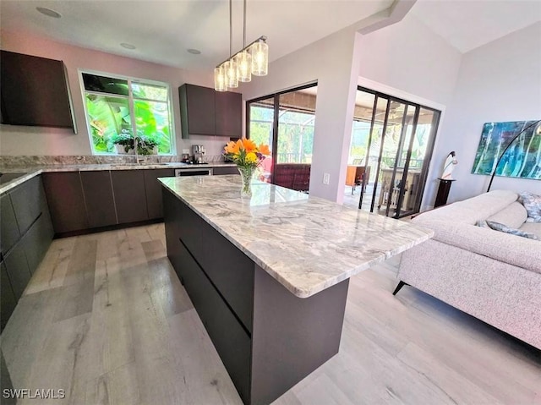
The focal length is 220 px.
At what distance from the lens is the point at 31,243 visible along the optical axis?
2.04 metres

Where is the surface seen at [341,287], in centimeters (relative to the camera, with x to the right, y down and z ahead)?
(41, 49, 125)

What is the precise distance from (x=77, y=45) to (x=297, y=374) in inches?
175

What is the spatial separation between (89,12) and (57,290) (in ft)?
8.60

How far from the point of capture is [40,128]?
2.87m

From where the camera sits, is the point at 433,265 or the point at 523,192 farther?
the point at 523,192

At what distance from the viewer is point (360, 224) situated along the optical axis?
1.16m

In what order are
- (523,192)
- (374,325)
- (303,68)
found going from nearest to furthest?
(374,325), (303,68), (523,192)

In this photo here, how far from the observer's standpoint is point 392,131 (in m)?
3.42

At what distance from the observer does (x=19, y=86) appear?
2484 millimetres

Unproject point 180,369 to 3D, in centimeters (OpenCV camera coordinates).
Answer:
(-53, 99, 129)

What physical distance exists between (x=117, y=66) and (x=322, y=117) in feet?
10.4

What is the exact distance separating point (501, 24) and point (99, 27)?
5561 millimetres

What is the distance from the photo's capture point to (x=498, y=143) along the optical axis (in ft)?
12.4

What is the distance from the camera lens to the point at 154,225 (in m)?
3.45

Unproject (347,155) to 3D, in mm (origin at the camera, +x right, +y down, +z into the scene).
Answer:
(912, -548, 2557)

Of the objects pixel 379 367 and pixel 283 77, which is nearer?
pixel 379 367

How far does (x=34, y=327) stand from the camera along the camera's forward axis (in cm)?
152

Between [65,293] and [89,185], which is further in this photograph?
[89,185]

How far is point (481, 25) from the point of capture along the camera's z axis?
10.9 feet

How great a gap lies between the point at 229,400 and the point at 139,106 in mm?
4084

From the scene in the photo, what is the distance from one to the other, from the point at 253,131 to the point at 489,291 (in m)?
3.88

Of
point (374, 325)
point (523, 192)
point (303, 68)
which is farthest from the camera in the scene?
point (523, 192)
